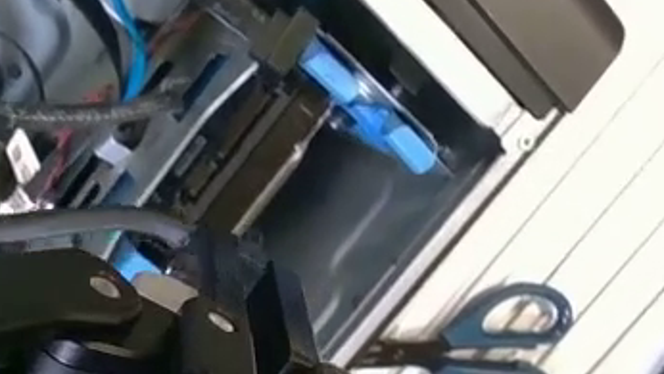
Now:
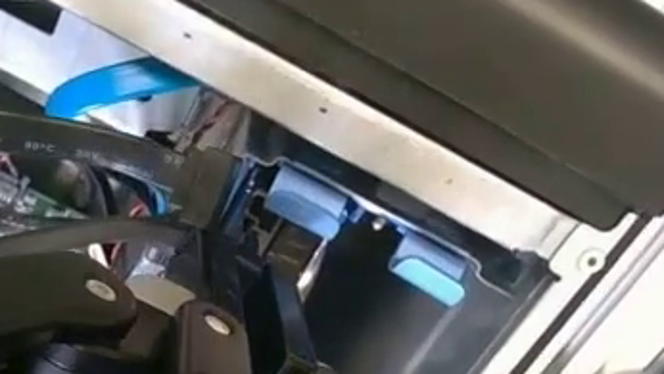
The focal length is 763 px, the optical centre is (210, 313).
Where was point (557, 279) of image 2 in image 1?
[503, 154]
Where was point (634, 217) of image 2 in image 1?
[556, 111]
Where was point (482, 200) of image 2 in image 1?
[470, 80]
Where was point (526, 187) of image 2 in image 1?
[499, 75]
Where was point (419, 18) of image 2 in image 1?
out of view
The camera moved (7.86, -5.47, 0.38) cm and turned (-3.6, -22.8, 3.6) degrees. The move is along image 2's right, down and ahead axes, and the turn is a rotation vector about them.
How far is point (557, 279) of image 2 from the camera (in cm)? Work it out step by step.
Same point in image 1: (503, 154)
Lens distortion: small
Without the rotation = (503, 154) rotated by (3.6, 22.8, -3.6) degrees = (935, 12)
Parallax in x = 935 - 557 = 378 px
Pixels from centre = 935 - 210 = 725 px
Depth = (focal length * move right - pixels from centre * move ahead) / parallax = (763 * 7.86 - 725 * 0.38) / 378 = (5997.18 - 275.5) / 378 = 5721.68 / 378 = 15.1 cm
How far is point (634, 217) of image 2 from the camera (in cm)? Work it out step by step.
Same point in image 1: (556, 111)
Lens distortion: small
Without the rotation = (556, 111) rotated by (3.6, 22.8, -3.6) degrees = (1027, -62)
Parallax in x = 1027 - 634 = 393 px
Pixels from centre = 1027 - 210 = 817 px
Depth = (focal length * move right - pixels from centre * move ahead) / parallax = (763 * 7.86 - 817 * 0.38) / 393 = (5997.18 - 310.46) / 393 = 5686.72 / 393 = 14.5 cm
